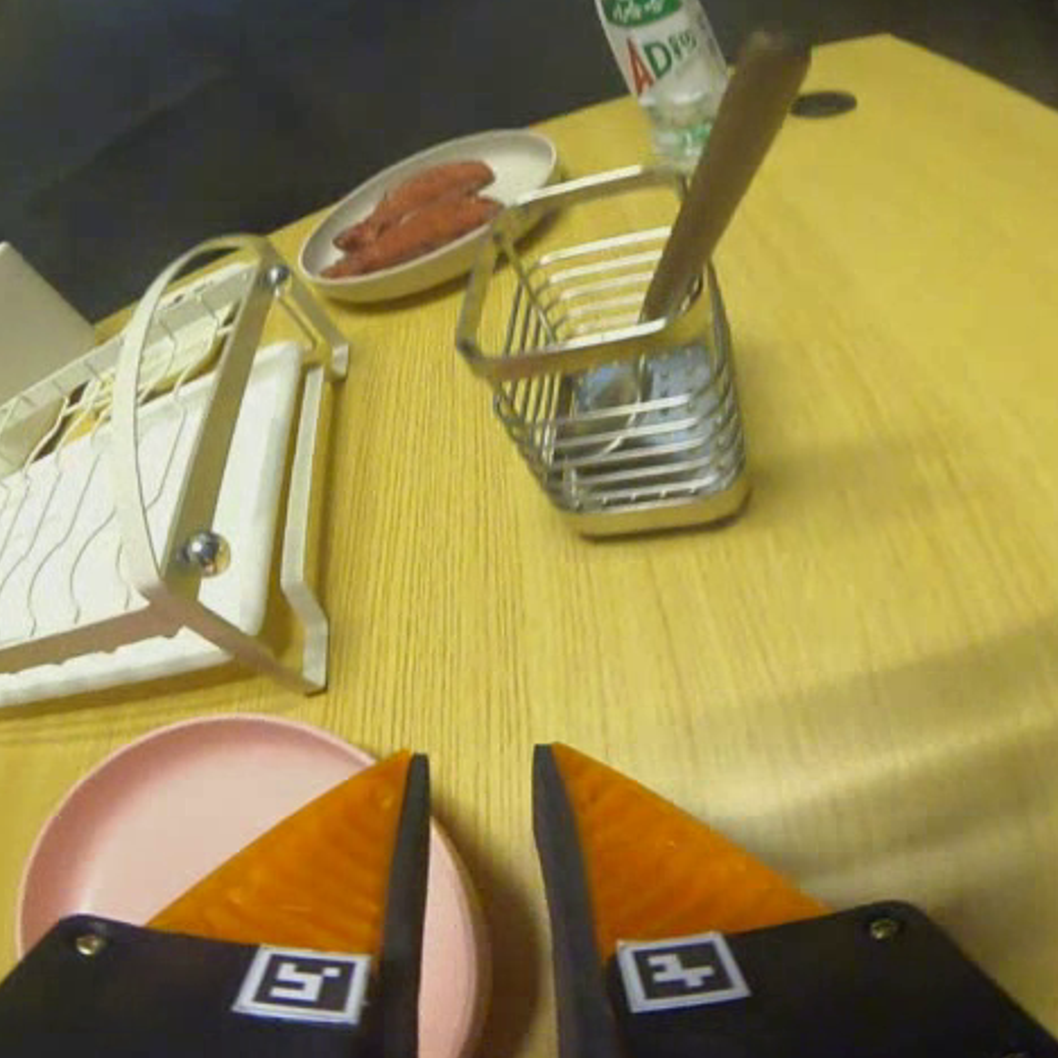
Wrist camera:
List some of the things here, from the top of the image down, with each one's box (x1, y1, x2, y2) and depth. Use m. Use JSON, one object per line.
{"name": "white oval plate", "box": [301, 129, 558, 303], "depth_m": 0.511}
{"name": "metal wire utensil basket", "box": [457, 167, 748, 536], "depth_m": 0.233}

